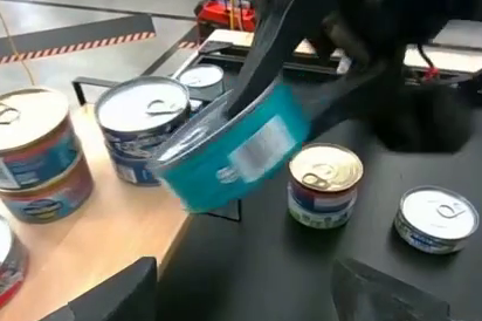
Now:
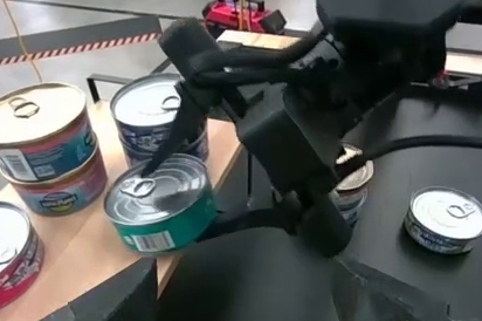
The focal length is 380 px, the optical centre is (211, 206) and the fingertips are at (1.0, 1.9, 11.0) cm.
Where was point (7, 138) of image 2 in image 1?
out of view
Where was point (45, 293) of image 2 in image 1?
[29, 302]
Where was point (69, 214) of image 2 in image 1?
[54, 222]
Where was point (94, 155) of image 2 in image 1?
[78, 161]
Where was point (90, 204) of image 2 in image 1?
[76, 211]
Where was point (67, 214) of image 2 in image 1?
[51, 222]
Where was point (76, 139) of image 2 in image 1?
[58, 147]
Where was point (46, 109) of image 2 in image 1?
[27, 115]
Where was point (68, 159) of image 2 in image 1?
[51, 166]
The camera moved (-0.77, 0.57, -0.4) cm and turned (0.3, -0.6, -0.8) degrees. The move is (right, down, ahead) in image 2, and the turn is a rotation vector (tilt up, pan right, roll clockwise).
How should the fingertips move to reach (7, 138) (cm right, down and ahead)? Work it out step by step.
Match in image 1: out of view, so can't triangulate
Depth by eye ~ 27.4 cm
Right of the camera = (x - centre x) * depth / focal length = (7 - 211) * 27.4 / 380 = -14.7 cm
Down from the camera = (y - centre y) * depth / focal length = (138 - 206) * 27.4 / 380 = -4.9 cm
Offset = (right, down, depth) - fingertips = (-14.7, -4.9, 27.4) - (1.0, 1.9, 11.0) = (-15.7, -6.8, 16.4) cm
Would closing now pinch that exact spot? no
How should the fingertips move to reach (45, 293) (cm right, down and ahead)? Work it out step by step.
Match in image 1: (29, 302)
Lens distortion: small
Without the rotation = (29, 302) rotated by (-0.3, 0.6, 0.8) degrees = (32, 301)
Disparity in x = 32 - 45 = -13 px
Pixels from centre = 32 - 211 = -179 px
Depth = (focal length * move right - pixels from centre * move ahead) / disparity = (380 * (-0.77) - (-179) * (-0.4)) / (-13) = (-292.6 - 71.6) / (-13) = -364.2 / (-13) = 28.0 cm
Right of the camera = (x - centre x) * depth / focal length = (45 - 211) * 28.0 / 380 = -12.2 cm
Down from the camera = (y - centre y) * depth / focal length = (293 - 206) * 28.0 / 380 = 6.4 cm
Offset = (right, down, depth) - fingertips = (-12.2, 6.4, 28.0) - (1.0, 1.9, 11.0) = (-13.2, 4.5, 17.0) cm
Would closing now pinch that exact spot? no
